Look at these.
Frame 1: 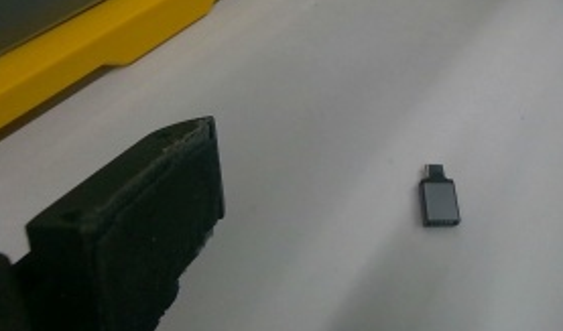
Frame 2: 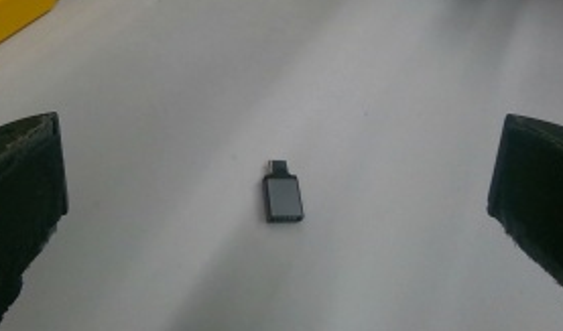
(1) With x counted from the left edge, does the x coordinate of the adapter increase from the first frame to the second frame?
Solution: no
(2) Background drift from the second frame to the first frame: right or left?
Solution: right
